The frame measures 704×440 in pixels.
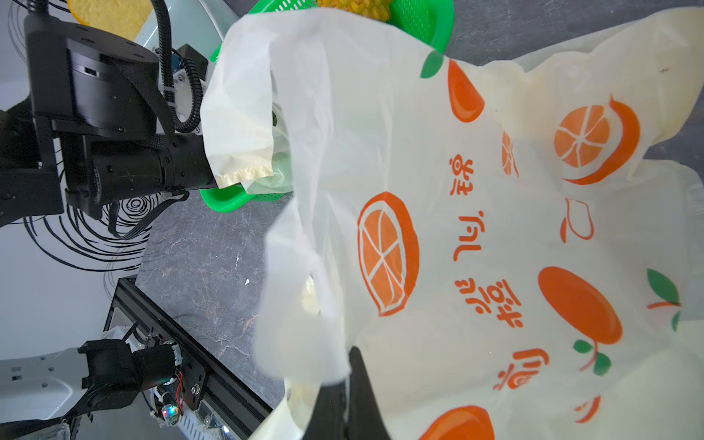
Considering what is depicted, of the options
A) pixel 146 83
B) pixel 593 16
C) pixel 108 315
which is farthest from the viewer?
pixel 108 315

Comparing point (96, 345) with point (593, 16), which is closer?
point (593, 16)

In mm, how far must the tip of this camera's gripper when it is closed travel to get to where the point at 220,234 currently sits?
450

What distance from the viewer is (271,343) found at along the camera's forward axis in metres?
0.097

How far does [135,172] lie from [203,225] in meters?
0.316

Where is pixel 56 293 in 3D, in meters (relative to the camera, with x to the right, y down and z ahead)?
(-0.636, 0.154, 0.542)

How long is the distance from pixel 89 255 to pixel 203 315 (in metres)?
0.363

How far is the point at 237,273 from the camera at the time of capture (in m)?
0.436

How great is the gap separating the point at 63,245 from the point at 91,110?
0.578m

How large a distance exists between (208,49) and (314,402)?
0.534 meters

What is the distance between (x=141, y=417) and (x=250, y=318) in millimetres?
346

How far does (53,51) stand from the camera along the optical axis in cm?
15.5

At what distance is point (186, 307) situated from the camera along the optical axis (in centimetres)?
48.9

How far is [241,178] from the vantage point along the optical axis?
19.9cm

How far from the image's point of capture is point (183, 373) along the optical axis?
0.444 meters

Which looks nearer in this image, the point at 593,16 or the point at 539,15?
the point at 593,16

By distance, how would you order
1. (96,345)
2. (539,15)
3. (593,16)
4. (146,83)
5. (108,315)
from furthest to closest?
1. (108,315)
2. (96,345)
3. (539,15)
4. (593,16)
5. (146,83)

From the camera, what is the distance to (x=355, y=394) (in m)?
0.069

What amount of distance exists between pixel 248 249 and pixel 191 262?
0.544 feet

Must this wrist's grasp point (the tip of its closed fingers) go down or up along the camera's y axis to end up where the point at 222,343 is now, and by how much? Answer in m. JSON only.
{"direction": "down", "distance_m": 0.150}

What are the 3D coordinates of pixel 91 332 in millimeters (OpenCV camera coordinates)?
(-628, 263, 610)

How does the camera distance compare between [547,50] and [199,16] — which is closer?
[547,50]

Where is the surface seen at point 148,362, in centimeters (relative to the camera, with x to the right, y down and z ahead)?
(-33.3, 22.8, 41.8)

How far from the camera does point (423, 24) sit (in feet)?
0.868

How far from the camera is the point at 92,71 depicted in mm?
166

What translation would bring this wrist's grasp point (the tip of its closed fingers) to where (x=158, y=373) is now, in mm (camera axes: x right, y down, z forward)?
(-322, 198, 329)

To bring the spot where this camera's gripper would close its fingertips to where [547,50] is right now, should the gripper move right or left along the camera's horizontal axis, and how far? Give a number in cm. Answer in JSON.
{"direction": "right", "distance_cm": 21.9}
